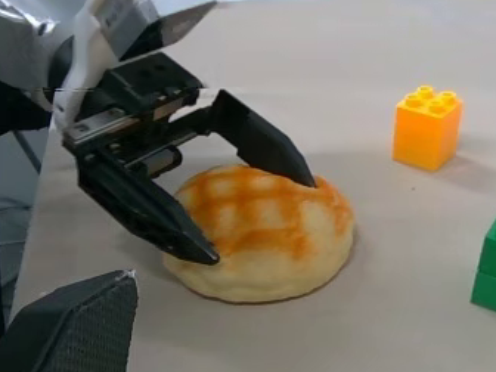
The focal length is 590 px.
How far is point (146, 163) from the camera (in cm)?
27.6
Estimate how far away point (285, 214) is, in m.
0.266
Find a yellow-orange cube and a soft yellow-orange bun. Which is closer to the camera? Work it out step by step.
Yellow-orange cube: pixel (427, 114), depth ≈ 34.3 cm
Soft yellow-orange bun: pixel (279, 232), depth ≈ 26.1 cm
Compare the depths: 26.1 < 34.3
Closer to the camera: soft yellow-orange bun
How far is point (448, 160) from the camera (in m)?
0.365
